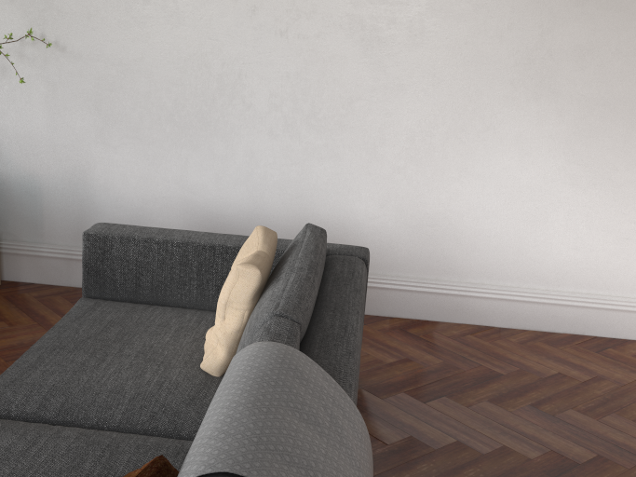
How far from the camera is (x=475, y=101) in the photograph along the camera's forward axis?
4.36 m

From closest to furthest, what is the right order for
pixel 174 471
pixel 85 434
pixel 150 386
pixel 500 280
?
pixel 174 471
pixel 85 434
pixel 150 386
pixel 500 280

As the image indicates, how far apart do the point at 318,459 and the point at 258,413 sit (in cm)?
16

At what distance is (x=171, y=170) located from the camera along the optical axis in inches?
181

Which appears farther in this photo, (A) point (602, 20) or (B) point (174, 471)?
(A) point (602, 20)

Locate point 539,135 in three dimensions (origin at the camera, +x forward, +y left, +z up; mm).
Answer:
(4377, -1168, 540)

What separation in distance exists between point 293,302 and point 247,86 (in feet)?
7.21

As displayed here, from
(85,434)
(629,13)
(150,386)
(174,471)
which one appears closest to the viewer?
(174,471)

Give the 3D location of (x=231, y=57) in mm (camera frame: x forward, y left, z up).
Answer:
(4403, 454, 948)

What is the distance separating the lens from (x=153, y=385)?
2750mm

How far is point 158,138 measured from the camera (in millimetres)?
4546

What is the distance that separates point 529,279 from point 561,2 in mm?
1462

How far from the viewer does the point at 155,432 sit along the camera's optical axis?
8.29 ft

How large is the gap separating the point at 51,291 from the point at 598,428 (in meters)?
3.00

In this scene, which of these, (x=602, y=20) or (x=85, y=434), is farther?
(x=602, y=20)

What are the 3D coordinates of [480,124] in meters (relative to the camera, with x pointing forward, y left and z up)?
(4.39, -0.86, 0.60)

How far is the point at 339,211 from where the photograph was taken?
4.57 metres

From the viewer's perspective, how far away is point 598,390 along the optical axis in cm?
389

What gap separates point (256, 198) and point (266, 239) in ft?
5.12

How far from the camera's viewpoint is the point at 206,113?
4.49 meters

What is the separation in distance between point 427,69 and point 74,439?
276 centimetres

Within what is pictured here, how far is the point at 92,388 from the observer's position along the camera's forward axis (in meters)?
2.69

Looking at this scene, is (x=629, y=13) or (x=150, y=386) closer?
(x=150, y=386)
